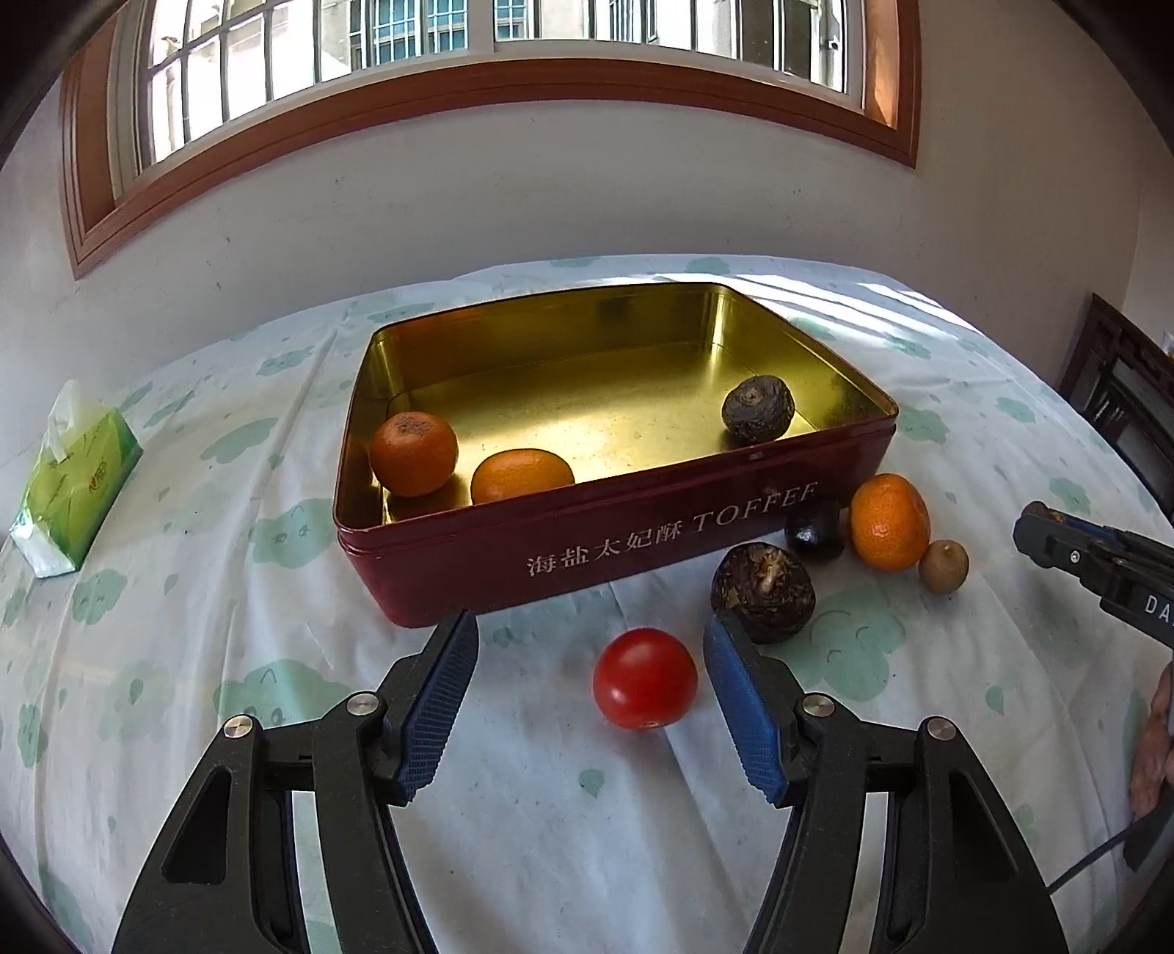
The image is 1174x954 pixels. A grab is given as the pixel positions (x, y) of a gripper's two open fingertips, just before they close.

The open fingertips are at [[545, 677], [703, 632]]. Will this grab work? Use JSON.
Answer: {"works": true}

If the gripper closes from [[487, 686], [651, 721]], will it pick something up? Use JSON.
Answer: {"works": false, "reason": "finger_hits_object"}

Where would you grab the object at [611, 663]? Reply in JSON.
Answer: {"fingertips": [[564, 671], [723, 707]]}

